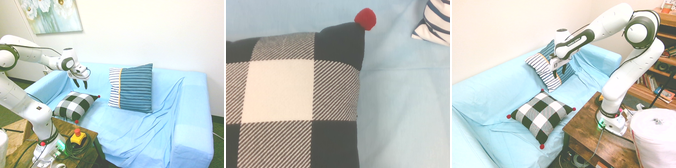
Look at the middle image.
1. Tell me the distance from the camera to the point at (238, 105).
about 22.9 cm
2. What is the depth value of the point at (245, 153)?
about 21.8 cm
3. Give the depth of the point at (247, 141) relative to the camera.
about 22.0 cm
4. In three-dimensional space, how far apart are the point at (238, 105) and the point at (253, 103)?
about 1.2 cm
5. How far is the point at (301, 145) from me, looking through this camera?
about 21.8 cm
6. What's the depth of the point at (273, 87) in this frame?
about 23.1 cm
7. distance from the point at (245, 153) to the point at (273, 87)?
about 5.5 cm
